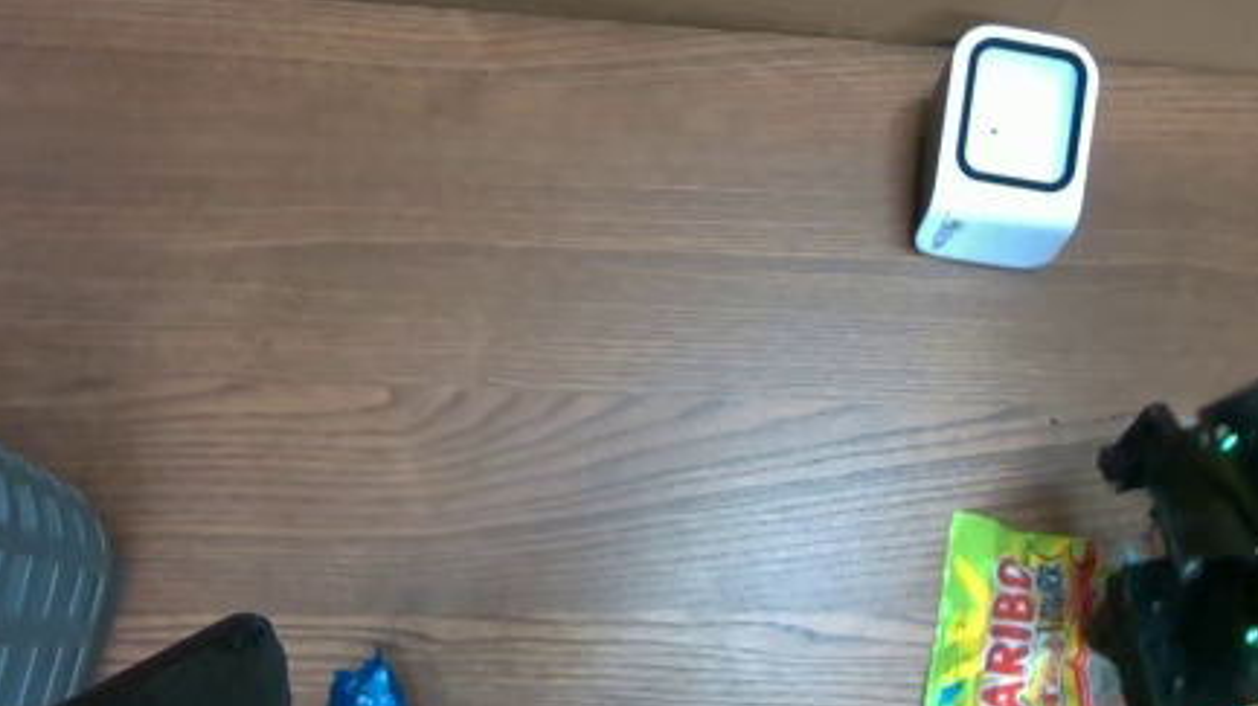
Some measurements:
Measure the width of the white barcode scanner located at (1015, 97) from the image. Around 92 millimeters
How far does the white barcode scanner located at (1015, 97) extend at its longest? Around 138 millimeters
